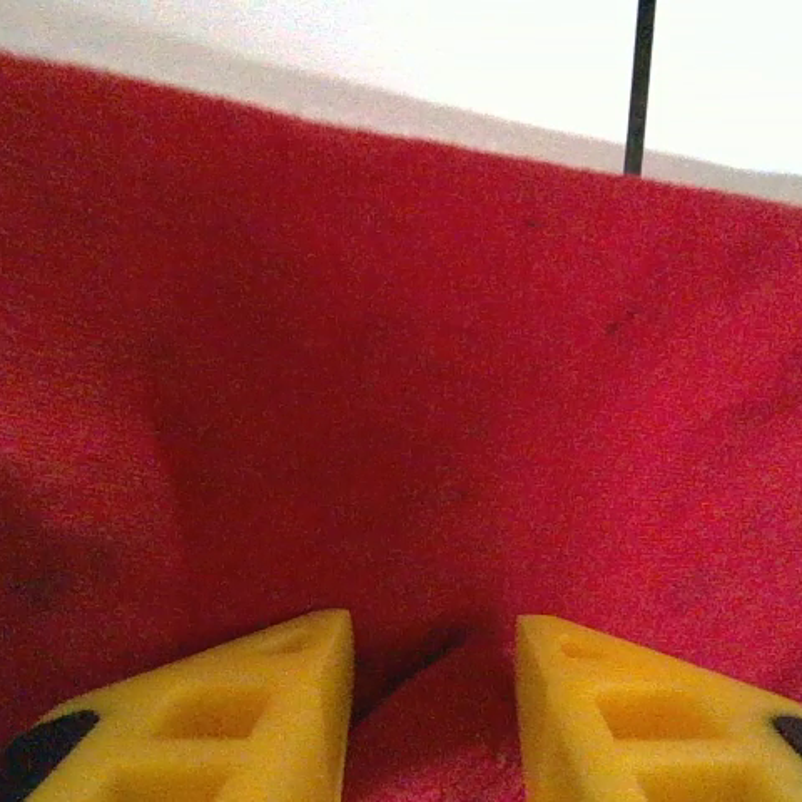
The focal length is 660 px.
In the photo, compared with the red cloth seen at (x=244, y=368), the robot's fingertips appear lower.
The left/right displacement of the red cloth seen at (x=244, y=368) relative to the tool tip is 2.4 centimetres left.
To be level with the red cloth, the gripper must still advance 0.8 centimetres.
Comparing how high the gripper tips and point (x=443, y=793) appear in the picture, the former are higher.
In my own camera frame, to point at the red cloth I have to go up.
